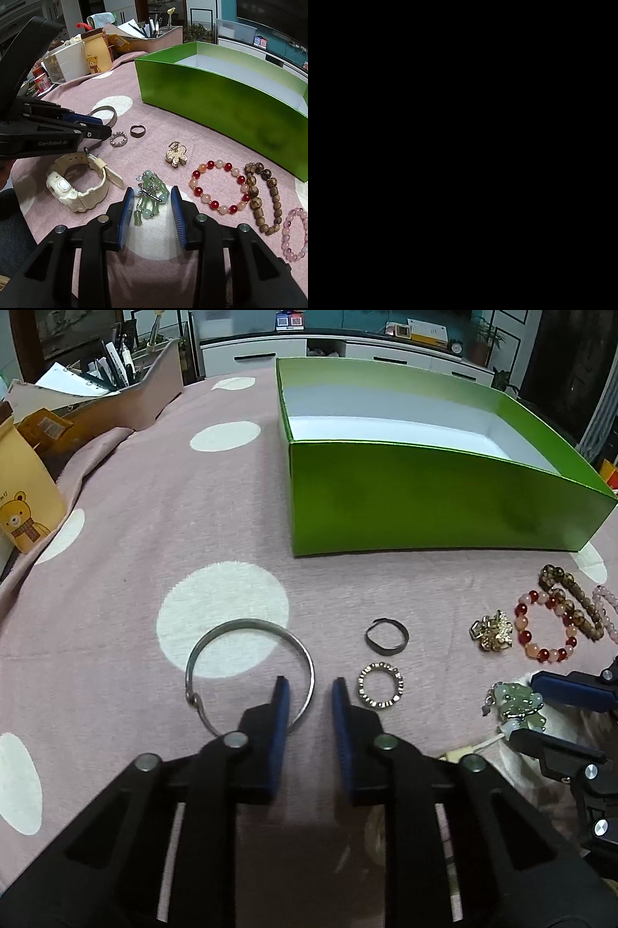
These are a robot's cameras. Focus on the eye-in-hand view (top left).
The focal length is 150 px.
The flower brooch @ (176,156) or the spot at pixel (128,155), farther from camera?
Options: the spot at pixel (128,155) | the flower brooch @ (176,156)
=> the spot at pixel (128,155)
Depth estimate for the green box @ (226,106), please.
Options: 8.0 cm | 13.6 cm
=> 13.6 cm
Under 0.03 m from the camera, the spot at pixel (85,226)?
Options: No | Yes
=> No
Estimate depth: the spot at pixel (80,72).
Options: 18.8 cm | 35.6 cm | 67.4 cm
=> 35.6 cm
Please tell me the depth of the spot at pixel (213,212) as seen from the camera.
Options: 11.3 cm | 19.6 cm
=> 11.3 cm
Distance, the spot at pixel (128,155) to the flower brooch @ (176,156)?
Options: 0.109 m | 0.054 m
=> 0.054 m
